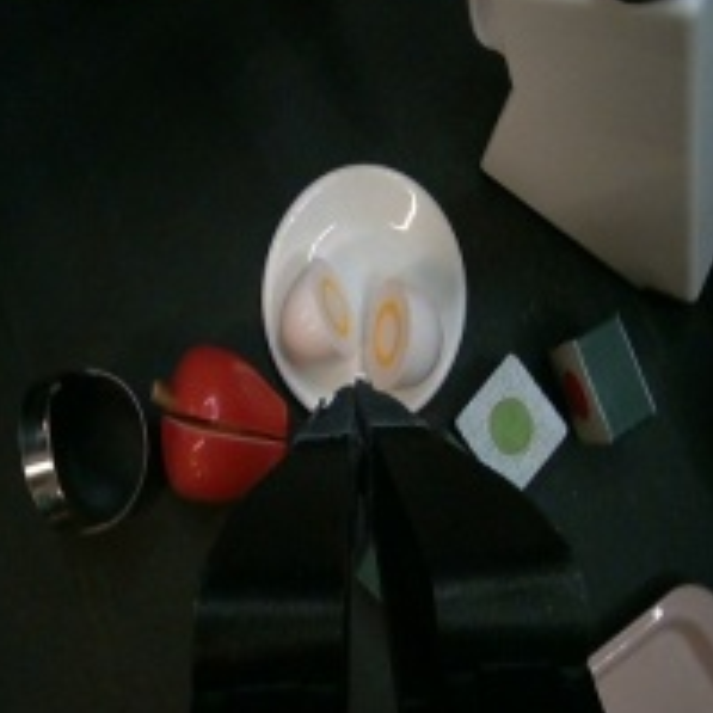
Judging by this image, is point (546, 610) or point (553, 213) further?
point (553, 213)

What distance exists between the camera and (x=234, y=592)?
0.071m

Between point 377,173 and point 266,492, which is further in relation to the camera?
point 377,173

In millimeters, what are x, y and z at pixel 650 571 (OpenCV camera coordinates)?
(139, 76, 273)

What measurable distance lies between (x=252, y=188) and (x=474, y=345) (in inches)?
5.19

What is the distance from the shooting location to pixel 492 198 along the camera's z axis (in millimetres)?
295

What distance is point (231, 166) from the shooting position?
0.987 feet

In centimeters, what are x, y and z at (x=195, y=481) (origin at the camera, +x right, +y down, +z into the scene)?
(-7.1, 4.2, 24.6)

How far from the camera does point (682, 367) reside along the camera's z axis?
0.283 m

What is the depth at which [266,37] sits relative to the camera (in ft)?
1.015

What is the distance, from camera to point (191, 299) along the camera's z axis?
29.3cm

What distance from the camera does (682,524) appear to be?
0.903 ft

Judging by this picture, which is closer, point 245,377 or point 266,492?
point 266,492

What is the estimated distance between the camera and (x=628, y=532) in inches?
10.84

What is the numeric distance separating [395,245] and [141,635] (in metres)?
0.195

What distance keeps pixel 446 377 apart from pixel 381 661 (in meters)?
0.108

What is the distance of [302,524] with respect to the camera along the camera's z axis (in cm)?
8.3

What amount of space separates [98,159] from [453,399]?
21.7 cm

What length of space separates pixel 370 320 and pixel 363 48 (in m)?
0.117

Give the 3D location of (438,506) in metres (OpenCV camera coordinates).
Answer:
(0.013, 0.017, 0.088)

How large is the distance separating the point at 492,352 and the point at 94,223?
21.9cm
